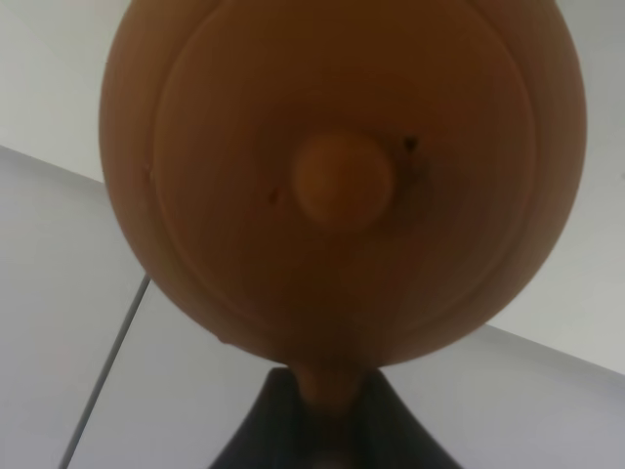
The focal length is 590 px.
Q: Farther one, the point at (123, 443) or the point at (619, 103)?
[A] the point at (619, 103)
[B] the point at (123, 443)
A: [B]
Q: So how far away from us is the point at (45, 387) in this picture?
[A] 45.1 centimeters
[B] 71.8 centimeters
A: [A]
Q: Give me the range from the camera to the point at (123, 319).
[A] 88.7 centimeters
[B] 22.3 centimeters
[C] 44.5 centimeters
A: [C]
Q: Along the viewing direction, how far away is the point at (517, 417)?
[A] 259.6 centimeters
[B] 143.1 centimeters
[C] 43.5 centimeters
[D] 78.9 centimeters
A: [C]
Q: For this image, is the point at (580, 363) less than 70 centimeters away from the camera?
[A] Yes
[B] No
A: [A]
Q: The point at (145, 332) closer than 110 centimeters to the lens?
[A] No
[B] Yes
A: [B]
